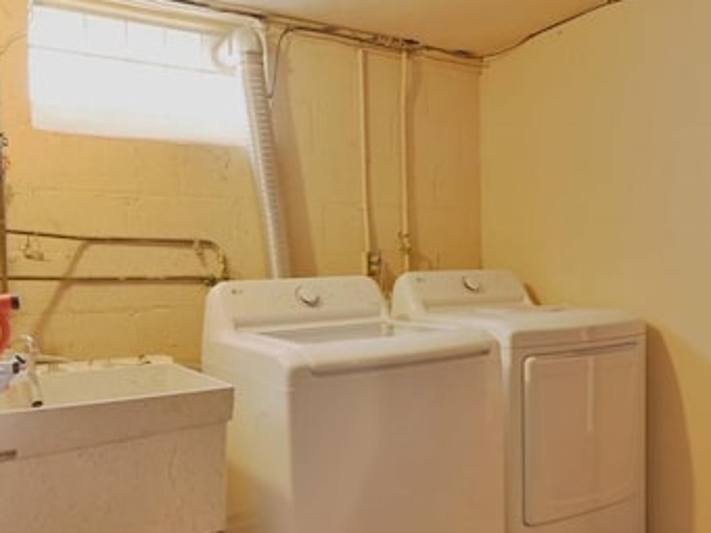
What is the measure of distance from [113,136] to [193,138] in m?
0.29

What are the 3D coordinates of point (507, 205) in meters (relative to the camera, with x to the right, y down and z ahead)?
(0.70, -0.28, 2.79)

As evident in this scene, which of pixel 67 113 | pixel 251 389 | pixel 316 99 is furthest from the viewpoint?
pixel 316 99

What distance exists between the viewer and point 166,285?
212cm

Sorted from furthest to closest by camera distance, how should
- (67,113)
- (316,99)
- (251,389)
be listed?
(316,99)
(67,113)
(251,389)

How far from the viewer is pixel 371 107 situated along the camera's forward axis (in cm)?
259

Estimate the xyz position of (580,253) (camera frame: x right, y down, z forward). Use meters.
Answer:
(0.91, -0.05, 2.46)

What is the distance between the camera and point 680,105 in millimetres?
2121

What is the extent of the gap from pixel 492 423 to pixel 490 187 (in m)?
1.54

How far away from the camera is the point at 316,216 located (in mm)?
2451

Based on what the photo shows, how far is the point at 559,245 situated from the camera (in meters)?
2.54

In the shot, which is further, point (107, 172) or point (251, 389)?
point (107, 172)

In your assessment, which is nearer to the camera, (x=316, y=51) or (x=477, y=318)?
(x=477, y=318)

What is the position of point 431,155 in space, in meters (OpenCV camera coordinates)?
(0.34, -0.51, 2.77)

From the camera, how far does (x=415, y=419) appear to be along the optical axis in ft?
4.70

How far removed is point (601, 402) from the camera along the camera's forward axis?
77.0 inches

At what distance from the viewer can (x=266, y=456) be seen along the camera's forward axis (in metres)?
1.39

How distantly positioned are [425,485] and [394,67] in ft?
6.15

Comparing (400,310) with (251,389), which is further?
(400,310)

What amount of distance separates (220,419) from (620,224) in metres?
1.77

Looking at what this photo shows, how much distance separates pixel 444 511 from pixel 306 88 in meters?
1.71

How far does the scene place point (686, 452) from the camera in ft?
6.93

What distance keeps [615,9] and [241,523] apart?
2.25 metres
